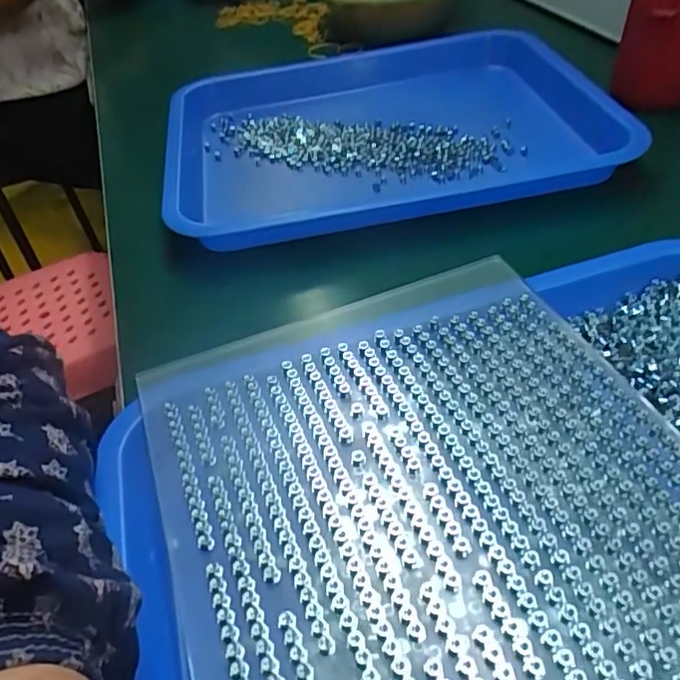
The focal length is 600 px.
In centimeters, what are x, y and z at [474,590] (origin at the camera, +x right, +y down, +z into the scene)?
(5.1, 9.5, 22.6)

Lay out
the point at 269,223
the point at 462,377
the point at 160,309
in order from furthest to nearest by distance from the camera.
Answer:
the point at 160,309, the point at 269,223, the point at 462,377

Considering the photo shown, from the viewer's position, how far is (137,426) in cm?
30.9

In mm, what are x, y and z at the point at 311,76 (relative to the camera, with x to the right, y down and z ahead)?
(-31, -283, 644)

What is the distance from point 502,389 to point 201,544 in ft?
0.515

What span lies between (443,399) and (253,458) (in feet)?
0.314

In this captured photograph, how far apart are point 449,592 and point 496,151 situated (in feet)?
1.349

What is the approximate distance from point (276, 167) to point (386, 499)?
393mm

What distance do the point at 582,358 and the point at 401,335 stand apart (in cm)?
9.3

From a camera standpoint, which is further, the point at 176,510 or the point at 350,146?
the point at 350,146

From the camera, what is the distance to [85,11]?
111.5 cm

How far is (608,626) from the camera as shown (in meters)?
0.212

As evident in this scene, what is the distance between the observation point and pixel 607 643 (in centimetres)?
20.8

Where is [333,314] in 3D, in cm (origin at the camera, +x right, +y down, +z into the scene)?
(-0.4, -1.5, 35.2)

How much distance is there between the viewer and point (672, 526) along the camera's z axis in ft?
0.774

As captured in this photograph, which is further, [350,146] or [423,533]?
[350,146]

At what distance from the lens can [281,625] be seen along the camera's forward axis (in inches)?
8.76

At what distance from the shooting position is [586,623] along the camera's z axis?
213 millimetres

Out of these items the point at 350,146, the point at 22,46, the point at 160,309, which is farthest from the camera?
the point at 160,309

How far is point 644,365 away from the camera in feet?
1.099

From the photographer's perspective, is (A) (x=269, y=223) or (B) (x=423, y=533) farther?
(A) (x=269, y=223)

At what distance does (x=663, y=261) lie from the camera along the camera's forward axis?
36.1 centimetres

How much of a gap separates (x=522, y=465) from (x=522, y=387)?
4.6 cm
